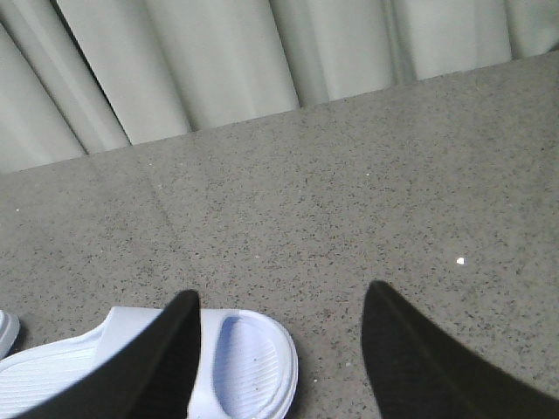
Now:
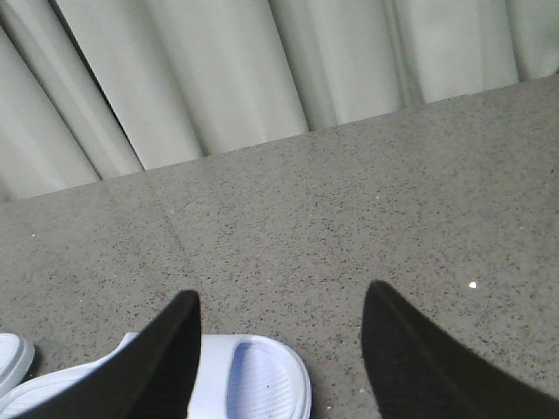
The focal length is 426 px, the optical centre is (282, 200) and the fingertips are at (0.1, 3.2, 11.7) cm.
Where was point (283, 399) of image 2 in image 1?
[270, 372]
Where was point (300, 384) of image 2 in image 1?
[287, 357]
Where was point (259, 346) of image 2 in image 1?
[247, 321]
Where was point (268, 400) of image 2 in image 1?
[255, 373]
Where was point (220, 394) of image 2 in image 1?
[207, 368]
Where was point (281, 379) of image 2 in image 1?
[268, 352]
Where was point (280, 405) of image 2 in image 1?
[267, 378]
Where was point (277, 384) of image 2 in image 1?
[264, 357]
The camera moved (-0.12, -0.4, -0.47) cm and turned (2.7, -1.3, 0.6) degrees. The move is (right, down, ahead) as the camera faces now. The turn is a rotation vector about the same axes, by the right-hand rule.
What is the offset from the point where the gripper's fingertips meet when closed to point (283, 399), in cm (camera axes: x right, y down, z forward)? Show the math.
Match in image 1: (270, 372)
Lens distortion: small
Without the rotation = (270, 372) rotated by (-2.7, 1.3, -0.6) degrees = (281, 396)
Disparity in y = 396 − 399 = -3 px, too small to triangulate
Estimated depth ≈ 27.1 cm
Right of the camera = (x − centre x) × depth ÷ focal length = (283 − 282) × 27.1 ÷ 426 = 0.1 cm
Down from the camera = (y − centre y) × depth ÷ focal length = (399 − 200) × 27.1 ÷ 426 = 12.7 cm
Offset = (right, down, depth) − fingertips = (0.1, 12.7, 27.1) − (0.1, 3.2, 11.7) = (0.0, 9.5, 15.4) cm
Would the fingertips close on that exact spot? no
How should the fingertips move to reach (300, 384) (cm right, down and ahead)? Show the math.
Match in image 1: (287, 357)
Lens distortion: small
Without the rotation = (287, 357) rotated by (-2.7, 1.3, -0.6) degrees = (299, 380)
Disparity in y = 380 − 384 = -4 px, too small to triangulate
Estimated depth ≈ 26.9 cm
Right of the camera = (x − centre x) × depth ÷ focal length = (300 − 282) × 26.9 ÷ 426 = 1.1 cm
Down from the camera = (y − centre y) × depth ÷ focal length = (384 − 200) × 26.9 ÷ 426 = 11.6 cm
Offset = (right, down, depth) − fingertips = (1.1, 11.6, 26.9) − (0.1, 3.2, 11.7) = (1.0, 8.4, 15.2) cm
Would the fingertips close on that exact spot? no
